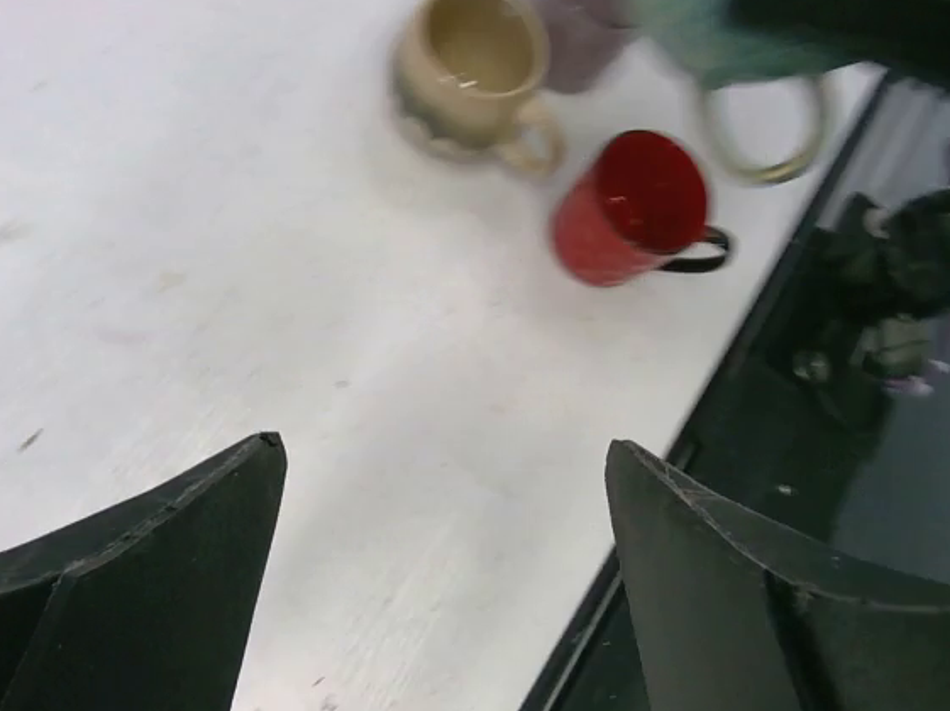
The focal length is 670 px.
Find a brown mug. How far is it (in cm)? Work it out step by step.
Location: (473, 53)
Edges: (394, 96), (546, 70)
Apparent span = √((546 − 394)² + (96 − 70)²) = 154 px
True span ≈ 10.0 cm
Distance = focal length × true span / apparent span = 670 × 10.0 / 154 = 43.5 cm
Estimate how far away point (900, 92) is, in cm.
63.8
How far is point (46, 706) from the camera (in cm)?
6.8
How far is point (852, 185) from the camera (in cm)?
59.8
